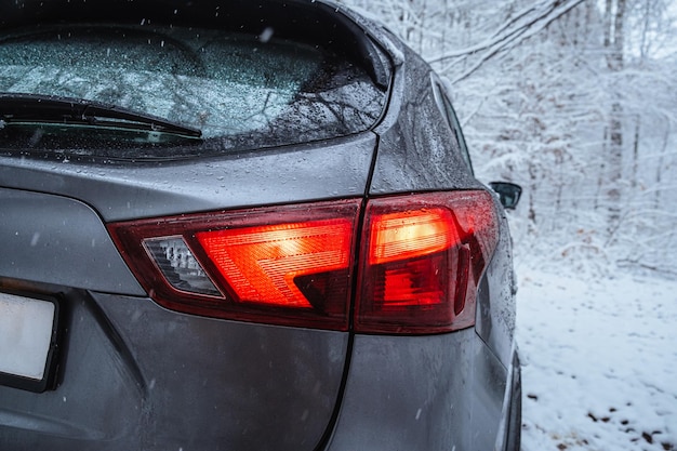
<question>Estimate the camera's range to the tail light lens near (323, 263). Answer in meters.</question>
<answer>0.761 m</answer>
